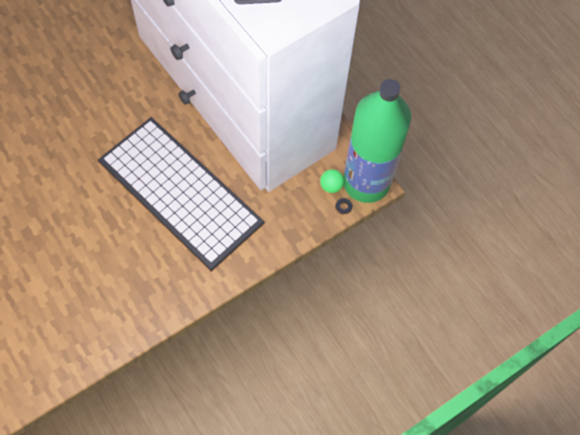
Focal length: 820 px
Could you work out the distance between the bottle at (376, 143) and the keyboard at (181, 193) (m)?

About 0.38 m.

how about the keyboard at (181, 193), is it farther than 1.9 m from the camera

no

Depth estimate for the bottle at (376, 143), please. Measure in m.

Roughly 1.28 m from the viewpoint.

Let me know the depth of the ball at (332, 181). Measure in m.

Its depth is about 1.45 m.

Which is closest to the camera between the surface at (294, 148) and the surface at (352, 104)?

Pretty sure it's the surface at (294, 148).

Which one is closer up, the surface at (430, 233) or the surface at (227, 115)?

The surface at (227, 115) is closest.

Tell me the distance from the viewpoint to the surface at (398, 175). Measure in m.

That's 2.20 m.

